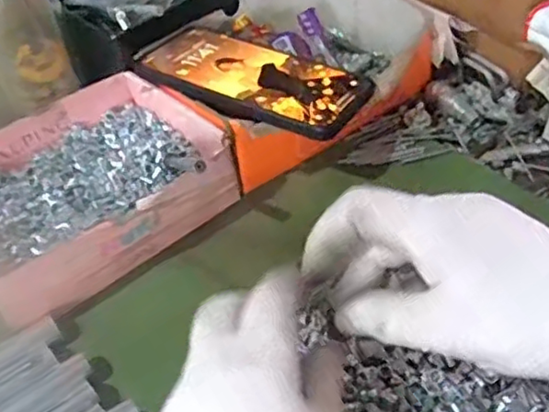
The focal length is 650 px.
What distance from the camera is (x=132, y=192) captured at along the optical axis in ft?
1.445

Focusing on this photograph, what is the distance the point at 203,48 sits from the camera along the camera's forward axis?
48.0cm

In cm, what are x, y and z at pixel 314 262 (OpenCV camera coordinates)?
(1.8, 2.5, 29.2)

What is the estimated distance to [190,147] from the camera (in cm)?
46.0

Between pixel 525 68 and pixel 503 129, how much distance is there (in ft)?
0.158

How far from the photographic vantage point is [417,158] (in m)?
0.465

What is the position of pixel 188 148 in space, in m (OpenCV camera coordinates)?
(-0.061, -0.041, 0.460)

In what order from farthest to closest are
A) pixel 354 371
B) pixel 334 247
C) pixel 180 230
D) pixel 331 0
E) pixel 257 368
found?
pixel 331 0 > pixel 180 230 > pixel 354 371 > pixel 334 247 > pixel 257 368

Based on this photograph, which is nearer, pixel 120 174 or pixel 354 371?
pixel 354 371

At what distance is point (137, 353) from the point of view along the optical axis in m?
0.378

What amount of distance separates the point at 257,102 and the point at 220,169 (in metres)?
0.051

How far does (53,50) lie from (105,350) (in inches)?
9.14

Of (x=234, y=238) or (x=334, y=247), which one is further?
(x=234, y=238)

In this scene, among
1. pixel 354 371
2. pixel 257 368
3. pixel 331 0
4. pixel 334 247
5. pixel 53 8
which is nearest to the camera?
pixel 257 368

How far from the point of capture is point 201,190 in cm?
41.9

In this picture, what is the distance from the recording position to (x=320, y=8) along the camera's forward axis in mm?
585

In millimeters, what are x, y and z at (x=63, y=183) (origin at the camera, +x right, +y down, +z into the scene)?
(-148, -16, 453)

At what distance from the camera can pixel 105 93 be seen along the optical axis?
19.51 inches

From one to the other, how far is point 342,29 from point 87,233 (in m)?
0.317

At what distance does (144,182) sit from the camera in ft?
1.465

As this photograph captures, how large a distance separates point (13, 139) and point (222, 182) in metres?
0.163

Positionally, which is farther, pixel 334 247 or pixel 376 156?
pixel 376 156
